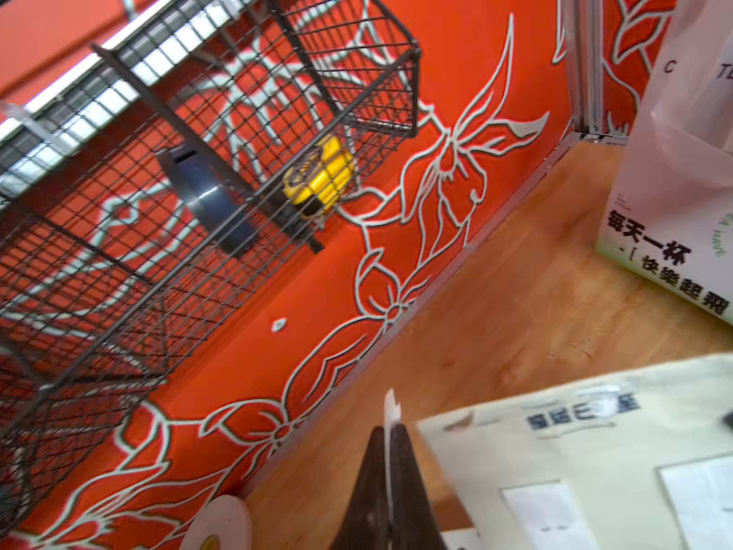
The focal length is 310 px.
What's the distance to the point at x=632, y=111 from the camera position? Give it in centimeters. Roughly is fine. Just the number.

46

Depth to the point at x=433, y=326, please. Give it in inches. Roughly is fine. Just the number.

17

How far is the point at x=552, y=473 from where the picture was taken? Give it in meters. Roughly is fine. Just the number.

0.11

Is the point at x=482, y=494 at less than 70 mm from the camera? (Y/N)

N.

